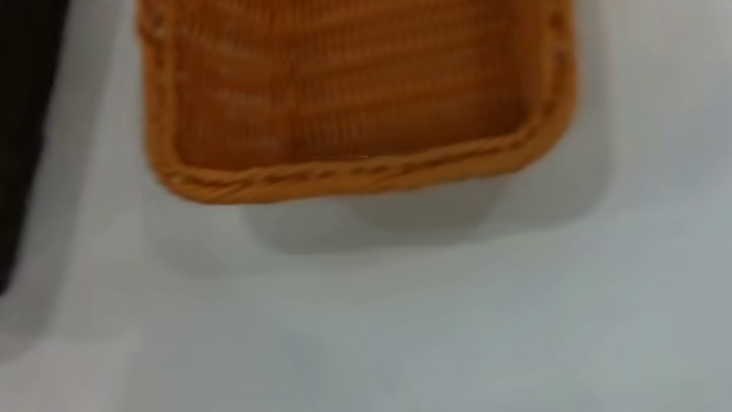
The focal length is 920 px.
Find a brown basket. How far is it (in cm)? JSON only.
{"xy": [351, 78], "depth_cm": 50.3}
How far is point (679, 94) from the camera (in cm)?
45.6
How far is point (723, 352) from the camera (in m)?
0.433
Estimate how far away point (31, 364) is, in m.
0.518
